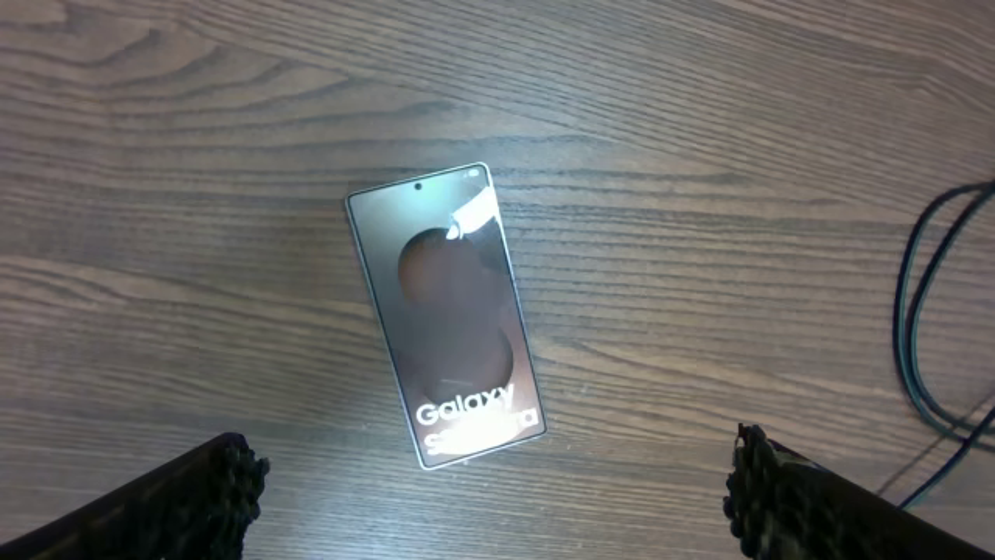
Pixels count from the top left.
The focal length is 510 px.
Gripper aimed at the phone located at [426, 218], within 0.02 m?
No

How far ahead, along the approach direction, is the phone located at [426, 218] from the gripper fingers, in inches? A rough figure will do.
The phone located at [426, 218] is 7 in ahead.

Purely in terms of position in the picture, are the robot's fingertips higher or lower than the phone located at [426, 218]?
In the picture, the robot's fingertips appear lower than the phone located at [426, 218].

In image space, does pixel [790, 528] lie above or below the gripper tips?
In the frame, pixel [790, 528] is below the gripper tips.

